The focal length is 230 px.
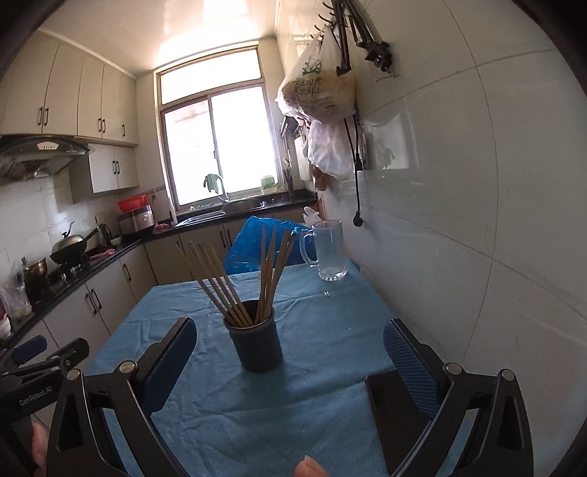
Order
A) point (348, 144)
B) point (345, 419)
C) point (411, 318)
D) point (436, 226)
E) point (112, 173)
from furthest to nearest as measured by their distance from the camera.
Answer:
point (112, 173) → point (348, 144) → point (411, 318) → point (436, 226) → point (345, 419)

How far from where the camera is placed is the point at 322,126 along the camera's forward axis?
2.384 feet

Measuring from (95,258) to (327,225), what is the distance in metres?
1.562

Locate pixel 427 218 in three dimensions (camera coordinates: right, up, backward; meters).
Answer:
(0.297, 0.077, -0.413)

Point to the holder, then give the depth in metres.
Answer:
(257, 345), 0.313 metres

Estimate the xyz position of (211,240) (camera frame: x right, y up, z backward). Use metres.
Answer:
(-0.582, 0.106, -1.616)

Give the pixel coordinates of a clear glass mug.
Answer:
[330, 250]

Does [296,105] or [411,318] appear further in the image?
[296,105]

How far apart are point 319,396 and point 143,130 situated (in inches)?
101.88

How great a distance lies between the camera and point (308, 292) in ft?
1.835

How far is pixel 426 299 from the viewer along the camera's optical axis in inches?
18.04

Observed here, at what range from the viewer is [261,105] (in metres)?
1.866

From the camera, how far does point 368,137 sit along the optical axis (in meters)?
0.582

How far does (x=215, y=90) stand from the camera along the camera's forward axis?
69.17 inches

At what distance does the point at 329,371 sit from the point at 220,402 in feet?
0.576

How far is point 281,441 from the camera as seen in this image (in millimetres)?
208

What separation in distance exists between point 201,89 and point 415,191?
7.785ft

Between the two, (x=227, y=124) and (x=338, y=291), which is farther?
(x=227, y=124)

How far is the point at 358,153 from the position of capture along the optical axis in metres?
0.656

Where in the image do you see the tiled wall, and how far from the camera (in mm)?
(477, 220), 267 mm
